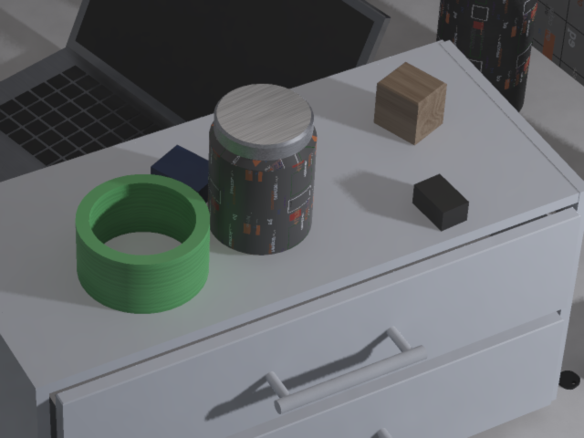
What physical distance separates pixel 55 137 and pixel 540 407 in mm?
524

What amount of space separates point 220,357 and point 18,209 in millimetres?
198

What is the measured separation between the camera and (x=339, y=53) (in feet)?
6.754

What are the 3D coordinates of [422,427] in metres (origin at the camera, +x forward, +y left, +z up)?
(1.873, -0.103, -0.163)

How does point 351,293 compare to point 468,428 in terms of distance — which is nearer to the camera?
point 351,293

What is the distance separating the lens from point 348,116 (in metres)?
1.861

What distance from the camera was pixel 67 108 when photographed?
2194mm

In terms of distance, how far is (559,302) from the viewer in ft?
6.103

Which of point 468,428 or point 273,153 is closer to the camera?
point 273,153

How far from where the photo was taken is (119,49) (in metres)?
2.220

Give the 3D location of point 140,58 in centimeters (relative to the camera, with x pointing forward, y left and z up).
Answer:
(220.4, 13.9, 14.8)

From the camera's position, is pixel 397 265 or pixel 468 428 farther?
pixel 468 428

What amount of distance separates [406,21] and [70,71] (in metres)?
0.338

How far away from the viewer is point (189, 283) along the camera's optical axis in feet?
5.546

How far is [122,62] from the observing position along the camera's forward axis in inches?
87.37

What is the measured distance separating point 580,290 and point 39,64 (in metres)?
0.558

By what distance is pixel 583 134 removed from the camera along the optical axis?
221.5cm
